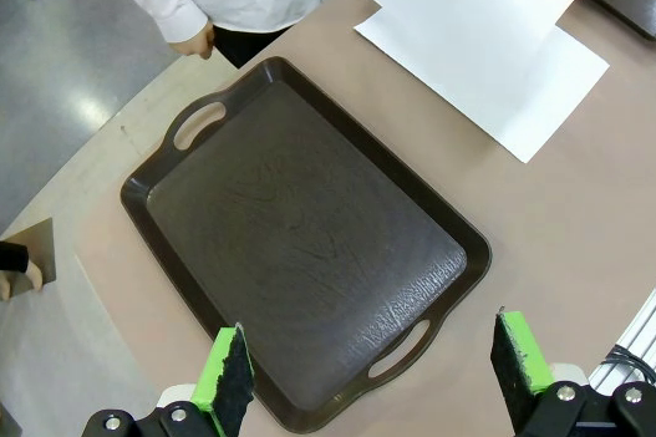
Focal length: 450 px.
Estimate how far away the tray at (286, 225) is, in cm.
51.3
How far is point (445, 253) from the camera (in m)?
0.48
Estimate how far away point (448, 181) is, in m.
0.52
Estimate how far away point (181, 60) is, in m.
1.80
